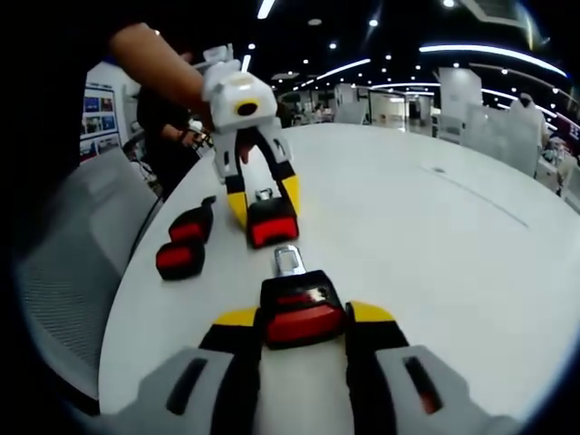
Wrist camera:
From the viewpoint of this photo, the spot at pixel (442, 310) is 0.103 m away.
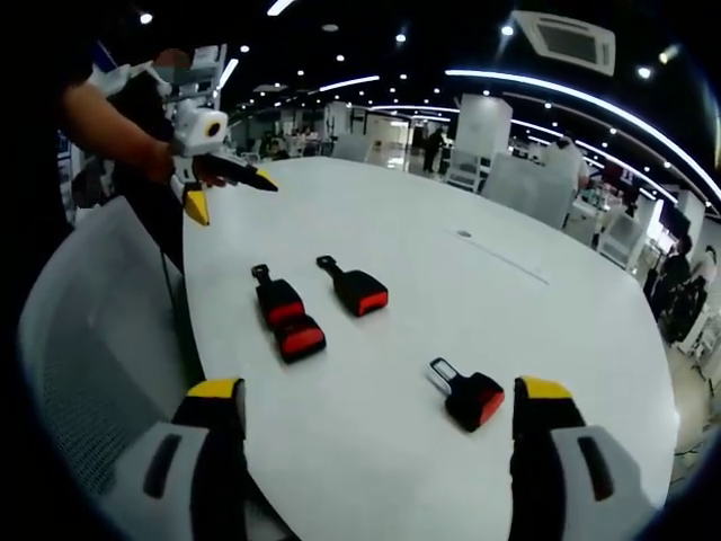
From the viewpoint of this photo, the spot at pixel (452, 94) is 4.176 m away.
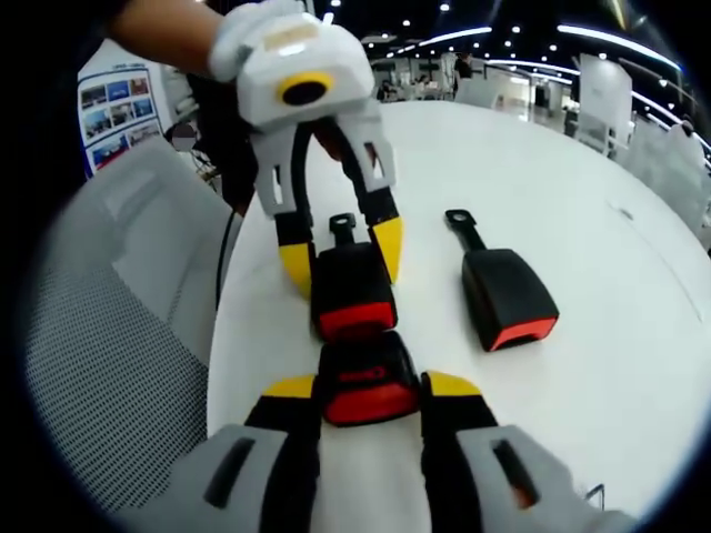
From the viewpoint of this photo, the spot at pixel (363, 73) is 0.087 m away.
